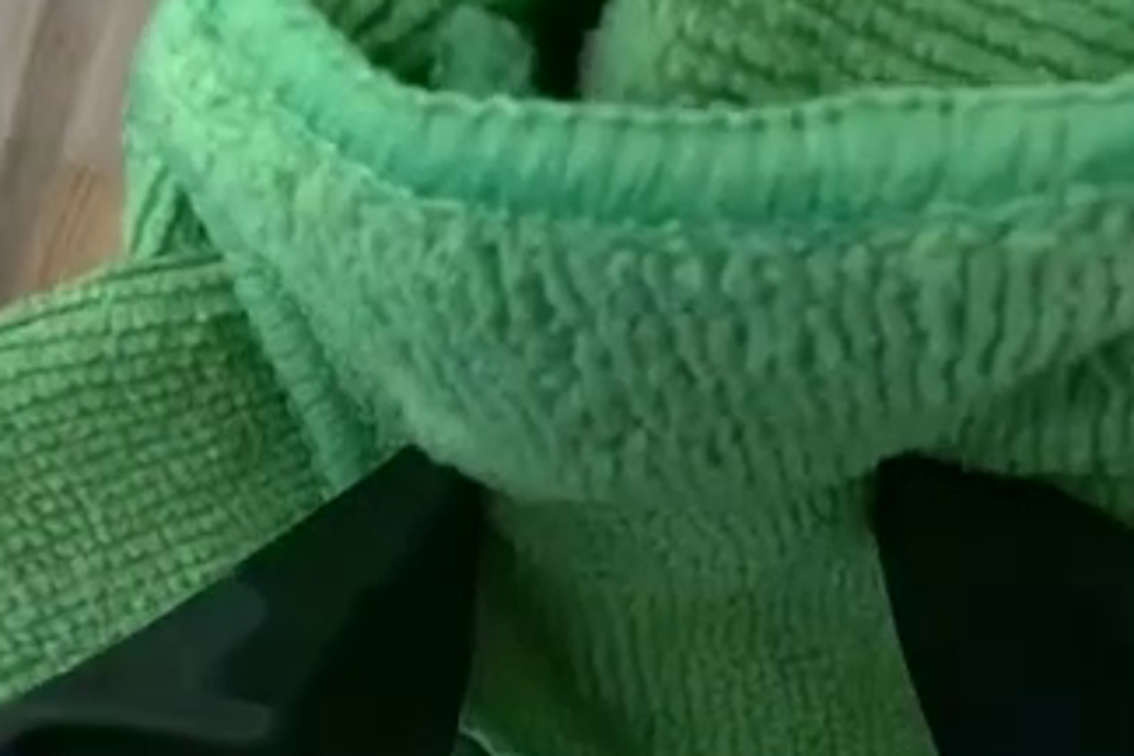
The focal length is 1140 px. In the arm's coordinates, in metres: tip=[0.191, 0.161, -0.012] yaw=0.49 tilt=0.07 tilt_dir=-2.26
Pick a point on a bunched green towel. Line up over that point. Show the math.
Bunched green towel: at (782, 299)
Going straight down, the gripper lands at: (685, 472)
Error right in the image ≈ 0.006 m
Error up in the image ≈ 0.030 m
Image right, in the arm's axes = (cos(yaw), sin(yaw)) = (cos(0.49), sin(0.49)) = (0.882, 0.471)
Image up, in the arm's axes = (-sin(yaw), cos(yaw)) = (-0.471, 0.882)
Move = error right * image right + error up * image up = 0.006 * (0.882, 0.471) + 0.030 * (-0.471, 0.882) = (-0.009, 0.029) m
New position = tip + move = (0.191, 0.161) + (-0.009, 0.029) = (0.182, 0.190) m
Length of the move = sqrt((-0.009)^2 + 0.029^2) = 0.030 m
Lined up already (within 0.02 m)? 0.030 >= 0.02, so no
